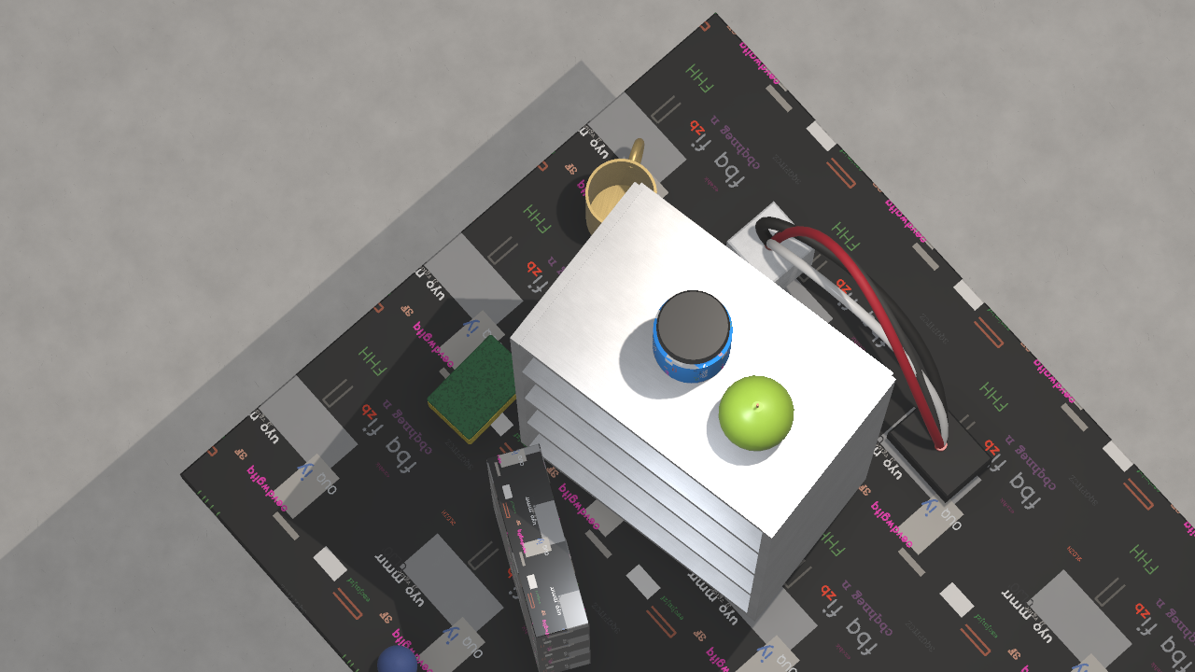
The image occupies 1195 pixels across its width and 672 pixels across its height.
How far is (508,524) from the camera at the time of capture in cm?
474.5

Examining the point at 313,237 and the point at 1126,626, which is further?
the point at 313,237

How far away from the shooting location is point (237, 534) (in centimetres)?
504.7

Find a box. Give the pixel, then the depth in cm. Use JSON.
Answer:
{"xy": [540, 559], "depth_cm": 473.7}

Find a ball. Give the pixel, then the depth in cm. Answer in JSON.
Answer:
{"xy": [397, 660], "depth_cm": 497.5}

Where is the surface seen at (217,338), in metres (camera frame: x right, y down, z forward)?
(-0.480, 0.003, 5.952)

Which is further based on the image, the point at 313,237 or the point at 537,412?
the point at 313,237

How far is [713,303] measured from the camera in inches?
174.49

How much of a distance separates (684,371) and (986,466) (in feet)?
2.24

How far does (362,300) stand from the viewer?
596.2 cm

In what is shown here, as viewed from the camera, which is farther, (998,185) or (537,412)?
(998,185)

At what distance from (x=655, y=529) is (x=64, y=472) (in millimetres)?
1148

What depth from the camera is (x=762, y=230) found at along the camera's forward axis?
16.321ft

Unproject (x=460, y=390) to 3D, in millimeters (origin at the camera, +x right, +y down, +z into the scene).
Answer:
(-147, 59, 5041)

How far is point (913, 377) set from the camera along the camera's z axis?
4868mm

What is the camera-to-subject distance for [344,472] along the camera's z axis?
5.06 metres

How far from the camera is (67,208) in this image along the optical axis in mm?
5987

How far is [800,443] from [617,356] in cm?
19.5

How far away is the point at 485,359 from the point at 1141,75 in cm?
131.9
